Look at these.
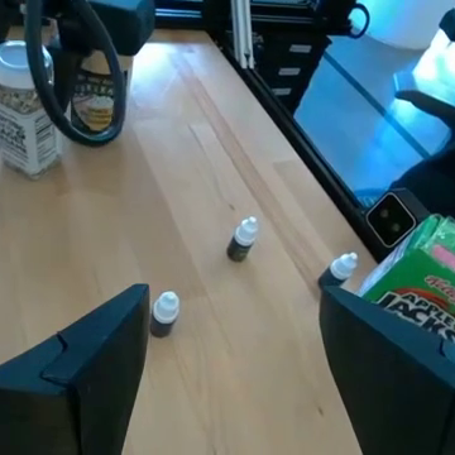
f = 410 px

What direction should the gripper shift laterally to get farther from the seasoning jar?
Right

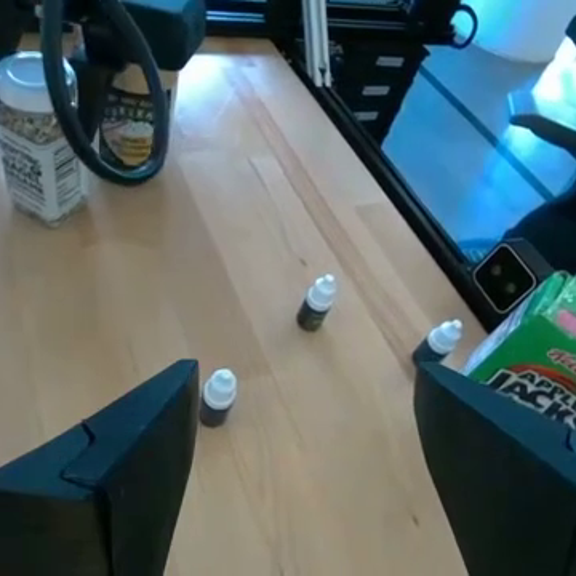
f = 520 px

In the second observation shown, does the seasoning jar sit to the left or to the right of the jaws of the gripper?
Left

